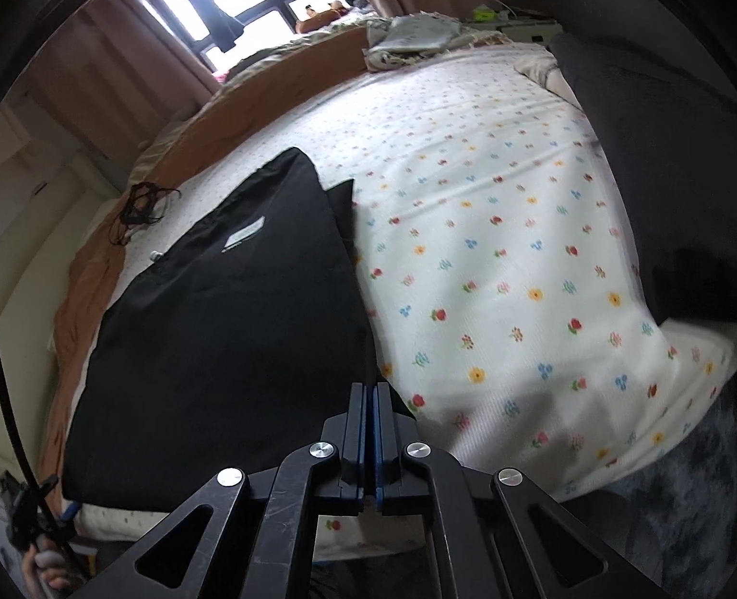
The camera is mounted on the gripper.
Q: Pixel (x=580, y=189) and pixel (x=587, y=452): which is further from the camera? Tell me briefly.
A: That would be pixel (x=580, y=189).
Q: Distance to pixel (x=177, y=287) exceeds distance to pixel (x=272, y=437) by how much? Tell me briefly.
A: I'd say 106 mm.
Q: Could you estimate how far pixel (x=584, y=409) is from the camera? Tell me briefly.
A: Roughly 96 mm from the viewpoint.
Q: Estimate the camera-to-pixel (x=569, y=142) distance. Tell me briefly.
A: 178 mm from the camera.
